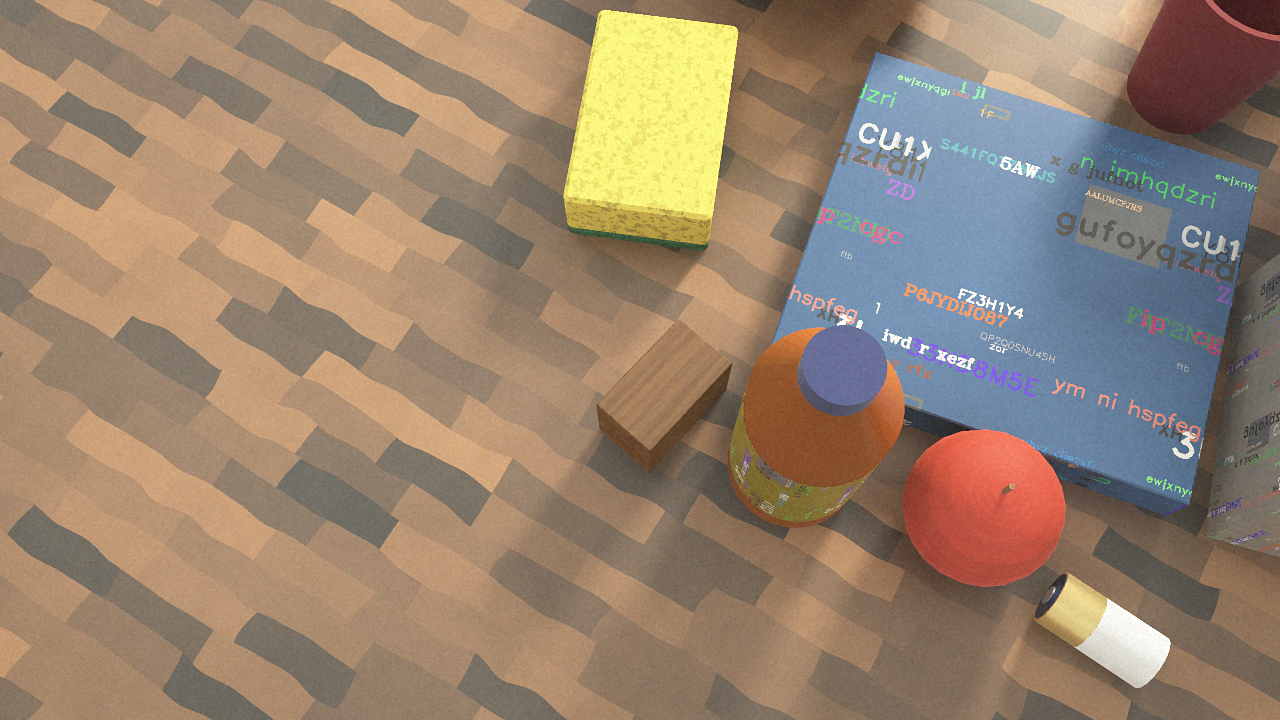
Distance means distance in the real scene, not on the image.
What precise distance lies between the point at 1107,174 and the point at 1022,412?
0.14 metres

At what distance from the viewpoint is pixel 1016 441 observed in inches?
18.56

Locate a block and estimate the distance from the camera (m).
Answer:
(663, 395), 0.490 m

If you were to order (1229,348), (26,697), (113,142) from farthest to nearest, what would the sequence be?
(113,142), (1229,348), (26,697)

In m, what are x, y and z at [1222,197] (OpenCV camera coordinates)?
(0.286, -0.080, 0.539)

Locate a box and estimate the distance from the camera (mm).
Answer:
(1032, 275), 526 mm

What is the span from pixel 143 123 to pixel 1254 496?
570 mm

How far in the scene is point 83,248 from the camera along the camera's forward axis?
1.836 ft

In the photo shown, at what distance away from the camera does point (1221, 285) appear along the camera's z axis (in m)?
0.52

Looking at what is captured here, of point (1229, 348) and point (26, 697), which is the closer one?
point (26, 697)

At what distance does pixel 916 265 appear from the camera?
0.53 m

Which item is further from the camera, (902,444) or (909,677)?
(902,444)

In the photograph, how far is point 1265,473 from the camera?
46.9 centimetres

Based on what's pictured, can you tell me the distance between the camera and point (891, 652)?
0.49 metres

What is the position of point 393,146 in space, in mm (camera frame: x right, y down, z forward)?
(-130, -112, 579)

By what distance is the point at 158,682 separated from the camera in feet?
1.61

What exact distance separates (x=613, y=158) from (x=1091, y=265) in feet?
0.77

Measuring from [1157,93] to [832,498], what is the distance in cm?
28.7

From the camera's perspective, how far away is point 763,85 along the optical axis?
591mm
